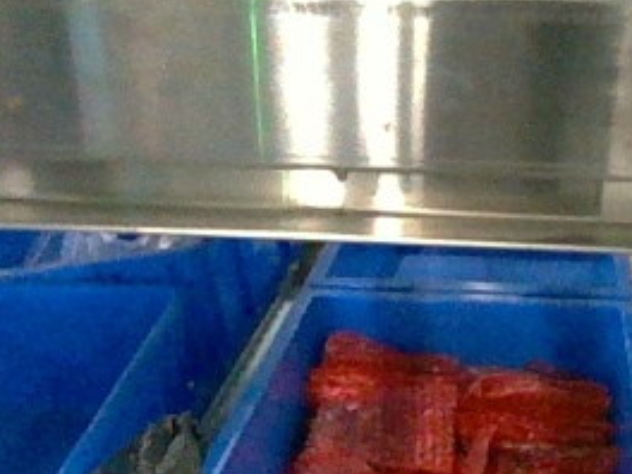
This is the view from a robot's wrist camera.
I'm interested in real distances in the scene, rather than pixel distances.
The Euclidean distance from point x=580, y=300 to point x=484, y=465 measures 0.217 m.
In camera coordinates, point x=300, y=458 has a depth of 0.892 m.
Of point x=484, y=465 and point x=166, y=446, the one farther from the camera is point x=484, y=465.
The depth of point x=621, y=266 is 1.029 m.
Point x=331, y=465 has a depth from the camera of 0.858 m.
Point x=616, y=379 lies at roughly 0.906 m from the camera.
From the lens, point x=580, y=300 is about 0.971 m away.
